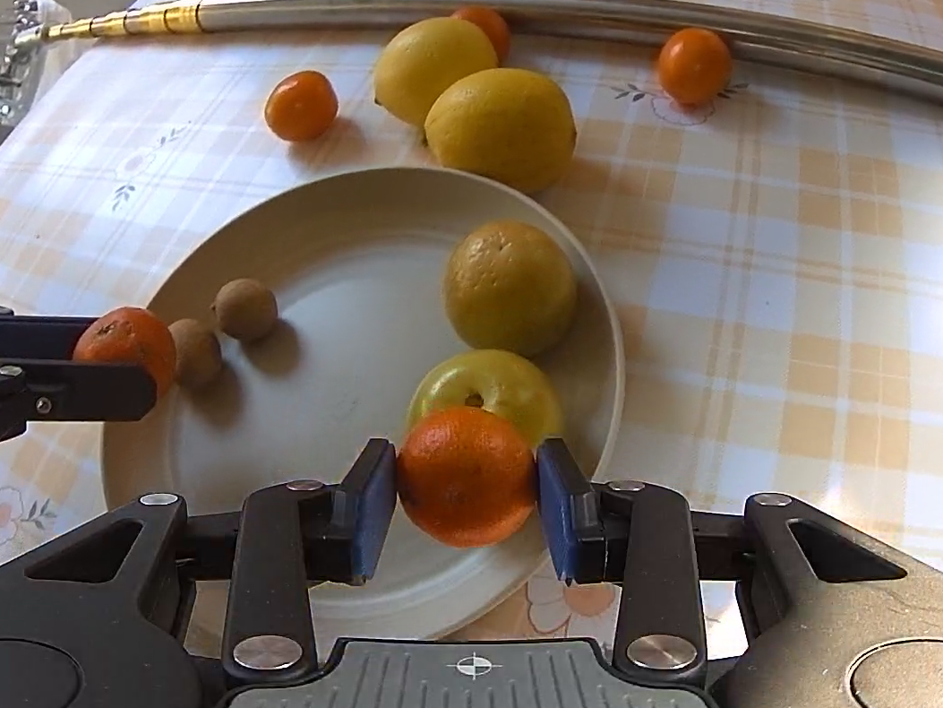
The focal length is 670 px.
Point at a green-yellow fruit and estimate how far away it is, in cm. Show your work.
Pixel: (509, 285)
Edge pixels: (445, 275), (576, 298)
Apparent size = sqrt((576 - 445)**2 + (298 - 275)**2) = 133 px
Actual size ~ 4.5 cm
Distance = focal length * actual size / apparent size = 670 * 4.5 / 133 = 22.7 cm
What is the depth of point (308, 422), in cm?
24.6
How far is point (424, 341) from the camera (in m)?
0.255
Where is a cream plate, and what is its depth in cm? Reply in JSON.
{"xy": [350, 249], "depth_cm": 28.7}
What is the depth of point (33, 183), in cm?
40.2
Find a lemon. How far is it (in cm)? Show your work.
Pixel: (434, 51)
Edge pixels: (377, 104), (476, 26)
Apparent size = sqrt((476 - 377)**2 + (104 - 26)**2) = 126 px
Actual size ~ 6.1 cm
Distance = focal length * actual size / apparent size = 670 * 6.1 / 126 = 32.4 cm
